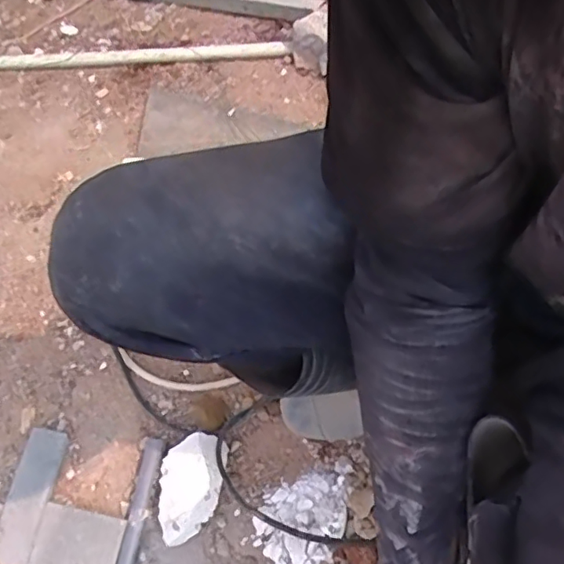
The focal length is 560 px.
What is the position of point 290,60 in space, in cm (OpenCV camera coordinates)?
(1.4, -37.1, 96.6)

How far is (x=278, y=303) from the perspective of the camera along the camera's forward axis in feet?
1.13

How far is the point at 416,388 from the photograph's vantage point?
338mm

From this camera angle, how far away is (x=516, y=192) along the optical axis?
24.6 cm

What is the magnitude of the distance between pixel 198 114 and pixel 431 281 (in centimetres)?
68.4

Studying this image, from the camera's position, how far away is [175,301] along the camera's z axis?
0.32 m

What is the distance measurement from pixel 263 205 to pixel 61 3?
1032 mm

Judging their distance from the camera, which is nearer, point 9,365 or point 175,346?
point 175,346

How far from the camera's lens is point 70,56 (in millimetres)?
1010

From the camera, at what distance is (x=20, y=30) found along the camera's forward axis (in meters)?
1.09

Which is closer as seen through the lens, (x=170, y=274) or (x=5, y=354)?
(x=170, y=274)

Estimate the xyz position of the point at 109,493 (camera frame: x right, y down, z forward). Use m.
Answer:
(-0.204, 0.250, 0.650)

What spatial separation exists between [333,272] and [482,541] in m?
0.18

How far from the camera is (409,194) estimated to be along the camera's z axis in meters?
0.25

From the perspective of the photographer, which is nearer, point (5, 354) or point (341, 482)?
point (341, 482)

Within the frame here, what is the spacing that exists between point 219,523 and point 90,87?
0.74 m

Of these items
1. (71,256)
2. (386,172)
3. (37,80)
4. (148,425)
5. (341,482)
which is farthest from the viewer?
(37,80)

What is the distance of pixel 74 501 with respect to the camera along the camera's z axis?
64.5 cm

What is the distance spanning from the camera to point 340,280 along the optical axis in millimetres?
367

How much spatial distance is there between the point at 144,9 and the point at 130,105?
251 mm

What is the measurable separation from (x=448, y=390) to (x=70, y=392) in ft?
1.73

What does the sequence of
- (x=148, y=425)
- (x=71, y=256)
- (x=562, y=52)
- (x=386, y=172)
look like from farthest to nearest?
(x=148, y=425), (x=71, y=256), (x=386, y=172), (x=562, y=52)

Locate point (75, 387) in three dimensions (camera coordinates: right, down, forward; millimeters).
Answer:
(-263, 134, 707)
